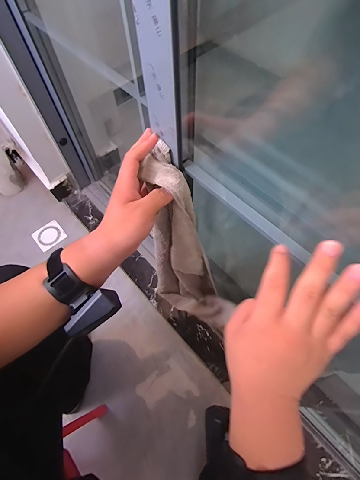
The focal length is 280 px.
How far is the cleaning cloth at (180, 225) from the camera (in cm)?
46.7
